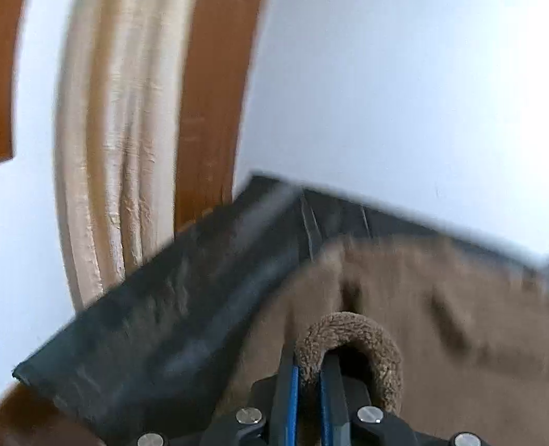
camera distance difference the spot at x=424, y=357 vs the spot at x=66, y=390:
0.07 m
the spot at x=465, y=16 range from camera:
1.34 m
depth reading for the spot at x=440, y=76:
1.54 m
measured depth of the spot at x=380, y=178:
1.89 m
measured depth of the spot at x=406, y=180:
1.83 m
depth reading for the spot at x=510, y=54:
1.32 m
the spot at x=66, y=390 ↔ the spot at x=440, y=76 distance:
2.01 m
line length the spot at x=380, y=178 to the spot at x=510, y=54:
1.18 m
